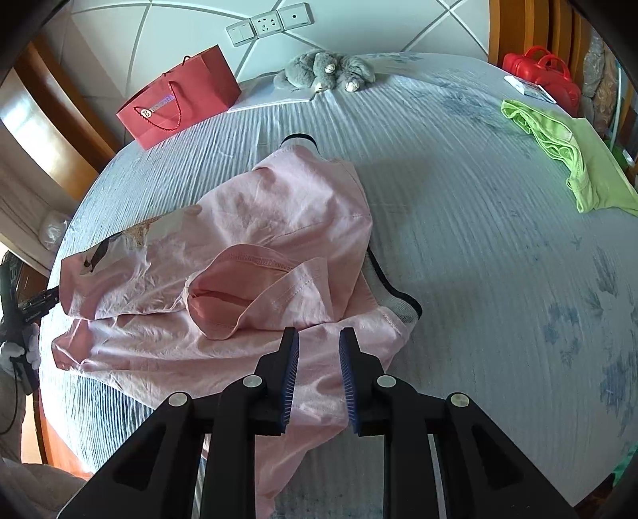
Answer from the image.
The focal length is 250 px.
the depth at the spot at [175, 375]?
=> 0.171 m, roughly.
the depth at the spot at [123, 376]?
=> 0.171 m, roughly.
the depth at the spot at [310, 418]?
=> 0.133 m, roughly.
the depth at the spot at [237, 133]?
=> 0.328 m, roughly.
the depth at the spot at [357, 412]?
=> 0.068 m, roughly.
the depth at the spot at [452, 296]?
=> 0.162 m, roughly.
